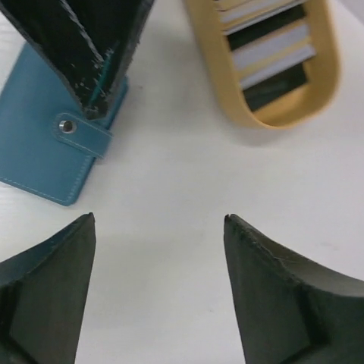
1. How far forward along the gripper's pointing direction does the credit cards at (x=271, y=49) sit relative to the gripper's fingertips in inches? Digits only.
6.8
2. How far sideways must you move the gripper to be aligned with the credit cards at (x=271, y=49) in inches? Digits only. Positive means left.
-3.6
